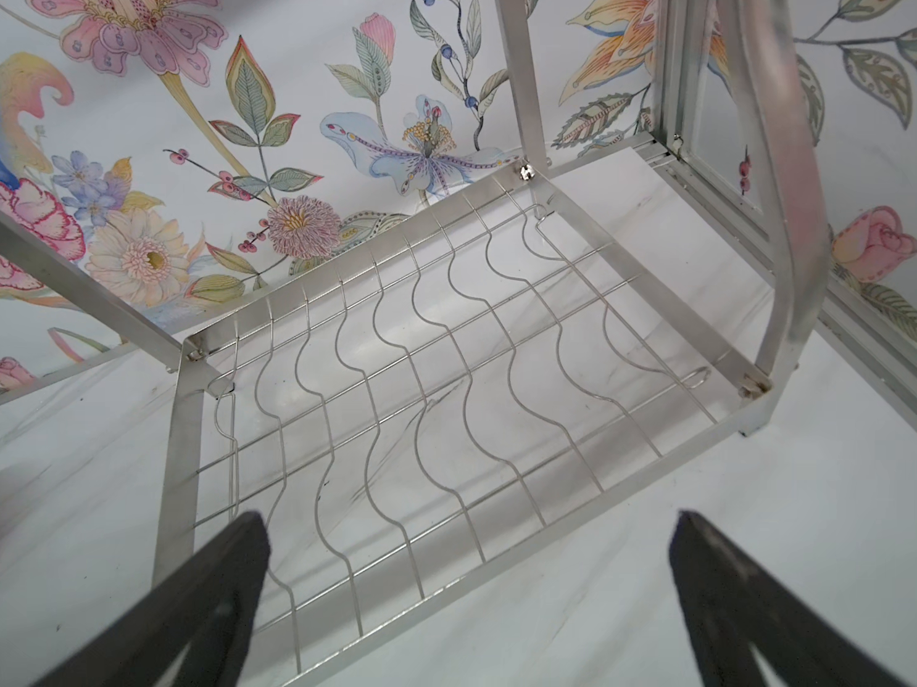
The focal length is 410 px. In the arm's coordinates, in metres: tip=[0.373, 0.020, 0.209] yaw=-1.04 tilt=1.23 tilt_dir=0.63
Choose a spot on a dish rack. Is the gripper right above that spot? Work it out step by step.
Dish rack: pixel (478, 377)
Spot straight below the gripper: (559, 633)
Offset right in the image: about -0.040 m
Offset up in the image: about 0.163 m
Image right, in the arm's axes = (cos(yaw), sin(yaw)) = (cos(-1.04), sin(-1.04)) = (0.506, -0.862)
Image up, in the arm's axes = (-sin(yaw), cos(yaw)) = (0.862, 0.506)
Move = offset right * image right + offset up * image up = -0.040 * (0.506, -0.862) + 0.163 * (0.862, 0.506) = (0.120, 0.117) m
Target = tip + move = (0.373, 0.020) + (0.120, 0.117) = (0.493, 0.137) m
Distance to move = sqrt(0.120^2 + 0.117^2) = 0.168 m
Lined up (within 0.02 m)? 0.168 >= 0.02, so no
